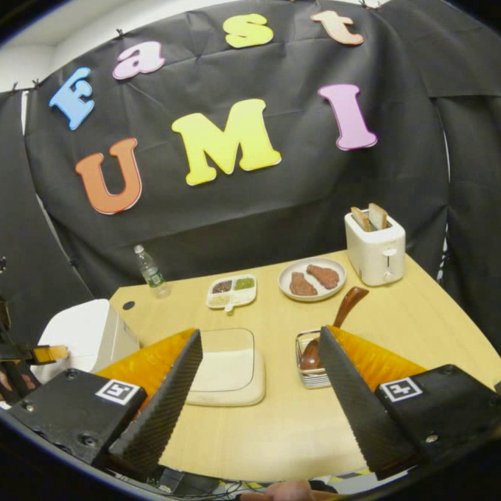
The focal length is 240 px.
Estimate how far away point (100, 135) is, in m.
0.723
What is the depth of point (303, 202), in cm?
85.3
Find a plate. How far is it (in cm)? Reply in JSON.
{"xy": [299, 267], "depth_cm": 75.3}
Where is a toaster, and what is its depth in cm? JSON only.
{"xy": [374, 247], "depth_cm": 53.4}
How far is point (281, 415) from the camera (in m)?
0.308
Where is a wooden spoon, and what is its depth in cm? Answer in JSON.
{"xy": [354, 295], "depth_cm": 34.2}
